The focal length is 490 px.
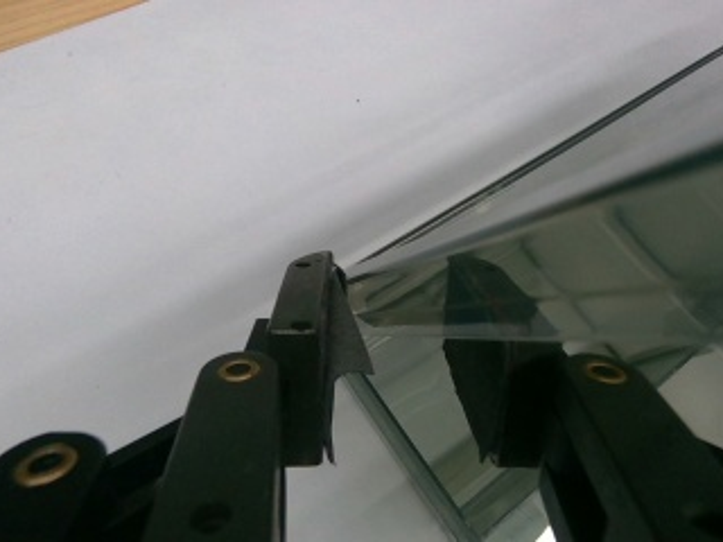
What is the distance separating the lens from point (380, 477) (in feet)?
0.542

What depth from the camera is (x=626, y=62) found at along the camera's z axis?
10.24 inches

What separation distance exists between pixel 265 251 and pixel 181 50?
0.358 ft

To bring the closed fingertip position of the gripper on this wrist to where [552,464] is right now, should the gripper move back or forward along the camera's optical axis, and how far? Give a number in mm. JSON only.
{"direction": "back", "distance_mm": 40}

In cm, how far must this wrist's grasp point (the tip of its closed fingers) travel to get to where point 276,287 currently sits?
8.1

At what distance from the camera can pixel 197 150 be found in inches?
8.00

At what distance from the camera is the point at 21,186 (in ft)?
0.610

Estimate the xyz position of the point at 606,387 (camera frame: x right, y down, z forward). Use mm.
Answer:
(34, 16, 69)

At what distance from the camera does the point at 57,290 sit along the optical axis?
17.3 centimetres

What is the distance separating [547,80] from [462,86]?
1.83 inches

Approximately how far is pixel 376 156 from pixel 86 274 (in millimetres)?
125

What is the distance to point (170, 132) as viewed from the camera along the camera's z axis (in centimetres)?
20.5

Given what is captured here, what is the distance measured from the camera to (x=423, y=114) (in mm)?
227

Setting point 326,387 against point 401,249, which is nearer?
point 326,387

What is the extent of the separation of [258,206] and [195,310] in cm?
4.9

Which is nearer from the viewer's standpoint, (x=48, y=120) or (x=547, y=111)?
(x=48, y=120)

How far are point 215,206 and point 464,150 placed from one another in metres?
0.111

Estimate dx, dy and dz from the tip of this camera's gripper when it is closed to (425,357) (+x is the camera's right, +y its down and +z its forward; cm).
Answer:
(1.8, 2.5, 6.9)

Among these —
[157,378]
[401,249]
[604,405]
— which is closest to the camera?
[604,405]

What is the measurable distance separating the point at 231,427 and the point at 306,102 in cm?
18.7

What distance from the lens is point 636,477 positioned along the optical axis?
54mm

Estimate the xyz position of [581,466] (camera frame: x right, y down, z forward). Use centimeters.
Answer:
(2.9, 2.6, 6.6)

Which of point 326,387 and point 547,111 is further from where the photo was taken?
point 547,111

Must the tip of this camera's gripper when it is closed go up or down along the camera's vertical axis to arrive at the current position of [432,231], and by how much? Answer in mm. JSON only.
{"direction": "up", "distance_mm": 24}

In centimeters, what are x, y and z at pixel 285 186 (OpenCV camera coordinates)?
(-3.1, -3.5, 20.2)

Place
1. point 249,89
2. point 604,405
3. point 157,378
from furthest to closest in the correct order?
point 249,89 > point 157,378 > point 604,405

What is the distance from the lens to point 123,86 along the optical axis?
21.0cm
